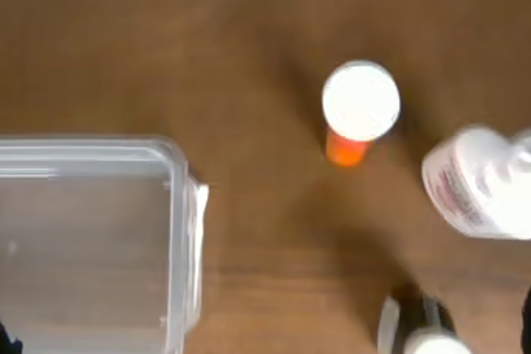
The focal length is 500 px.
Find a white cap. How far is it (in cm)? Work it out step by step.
Pixel: (361, 98)
Endpoints: (361, 61), (361, 141)
Size in the image = 141 - 61 = 80 px
True size ~ 3.7 cm
Distance = focal length * true size / size in the image = 500 * 3.7 / 80 = 23.1 cm
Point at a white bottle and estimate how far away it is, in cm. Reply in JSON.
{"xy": [496, 178], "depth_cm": 23.2}
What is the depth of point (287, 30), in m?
0.377
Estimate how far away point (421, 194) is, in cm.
34.5
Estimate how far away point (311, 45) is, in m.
0.372
